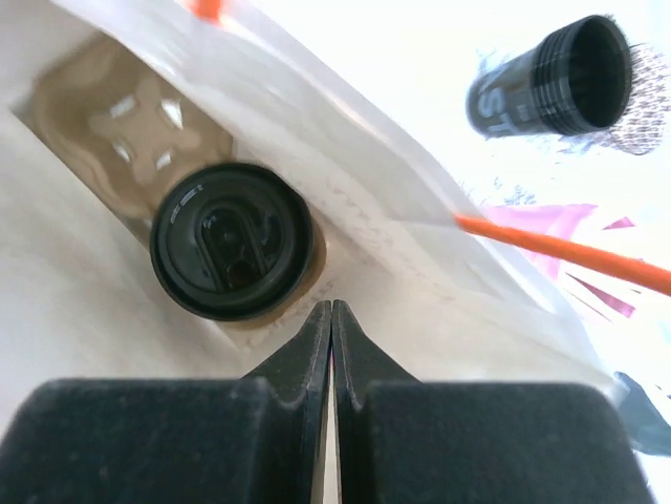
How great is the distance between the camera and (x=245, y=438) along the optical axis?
0.032 m

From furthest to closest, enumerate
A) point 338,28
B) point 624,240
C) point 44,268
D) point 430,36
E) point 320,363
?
point 430,36, point 338,28, point 624,240, point 44,268, point 320,363

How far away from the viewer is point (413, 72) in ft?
1.297

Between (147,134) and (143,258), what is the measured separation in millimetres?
93

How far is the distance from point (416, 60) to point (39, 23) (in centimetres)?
30.3

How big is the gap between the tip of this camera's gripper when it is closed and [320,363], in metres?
0.060

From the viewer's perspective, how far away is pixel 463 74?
420 millimetres

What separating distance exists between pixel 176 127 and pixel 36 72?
9.1 centimetres

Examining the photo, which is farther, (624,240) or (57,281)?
(624,240)

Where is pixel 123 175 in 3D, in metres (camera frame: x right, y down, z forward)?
(-0.157, -0.059, 0.301)

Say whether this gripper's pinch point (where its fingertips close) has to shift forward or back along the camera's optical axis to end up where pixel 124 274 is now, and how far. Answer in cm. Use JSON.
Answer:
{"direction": "forward", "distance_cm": 15.9}

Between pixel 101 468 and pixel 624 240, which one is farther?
pixel 624 240

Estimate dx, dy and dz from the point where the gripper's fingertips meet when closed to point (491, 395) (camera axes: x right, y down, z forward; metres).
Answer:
(0.014, -0.008, -0.115)

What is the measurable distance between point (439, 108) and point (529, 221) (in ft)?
0.511

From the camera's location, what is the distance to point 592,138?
0.468 m

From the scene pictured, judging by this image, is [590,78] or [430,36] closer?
[590,78]

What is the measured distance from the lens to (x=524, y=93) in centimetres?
34.3

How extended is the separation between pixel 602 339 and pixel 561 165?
25.6 centimetres

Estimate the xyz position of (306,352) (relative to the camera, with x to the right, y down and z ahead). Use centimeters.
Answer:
(-0.7, 2.2, 9.6)

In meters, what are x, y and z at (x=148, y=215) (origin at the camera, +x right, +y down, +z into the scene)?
(-0.142, -0.031, 0.310)

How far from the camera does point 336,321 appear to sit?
12.1 cm

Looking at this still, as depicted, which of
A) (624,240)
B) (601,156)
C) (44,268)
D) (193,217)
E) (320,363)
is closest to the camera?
(320,363)

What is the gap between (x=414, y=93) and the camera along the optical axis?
0.398 meters

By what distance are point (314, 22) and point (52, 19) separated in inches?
7.55

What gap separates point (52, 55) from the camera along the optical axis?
27.2cm

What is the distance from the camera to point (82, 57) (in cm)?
27.9

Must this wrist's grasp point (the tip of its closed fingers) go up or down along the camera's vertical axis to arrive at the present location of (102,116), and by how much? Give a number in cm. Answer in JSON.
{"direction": "up", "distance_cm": 12.0}
